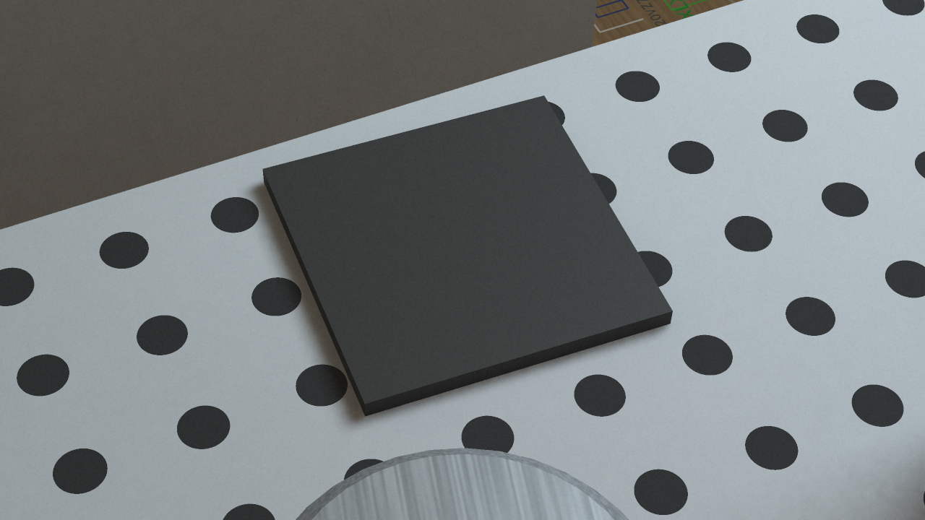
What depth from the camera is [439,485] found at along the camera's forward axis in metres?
0.310

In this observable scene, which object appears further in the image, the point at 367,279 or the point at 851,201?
the point at 851,201

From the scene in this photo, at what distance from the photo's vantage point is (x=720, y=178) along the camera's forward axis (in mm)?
512

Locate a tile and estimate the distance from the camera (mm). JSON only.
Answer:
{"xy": [461, 253], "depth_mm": 483}

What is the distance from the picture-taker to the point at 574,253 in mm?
484

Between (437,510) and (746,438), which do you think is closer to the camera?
(437,510)

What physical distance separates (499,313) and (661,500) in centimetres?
6.9

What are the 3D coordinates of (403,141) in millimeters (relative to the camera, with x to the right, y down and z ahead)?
(-17, -35, 510)

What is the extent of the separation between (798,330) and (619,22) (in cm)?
134.0

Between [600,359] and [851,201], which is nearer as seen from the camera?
[600,359]

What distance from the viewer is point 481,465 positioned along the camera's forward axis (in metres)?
0.313

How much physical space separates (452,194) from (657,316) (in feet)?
0.232

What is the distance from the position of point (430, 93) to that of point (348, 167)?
0.350 metres

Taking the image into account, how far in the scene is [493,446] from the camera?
448 millimetres

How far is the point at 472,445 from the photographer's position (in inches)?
17.64

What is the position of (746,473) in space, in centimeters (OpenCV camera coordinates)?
(7.3, 5.5, 44.5)

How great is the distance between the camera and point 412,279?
0.476 meters

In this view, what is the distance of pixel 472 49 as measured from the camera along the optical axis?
838 millimetres
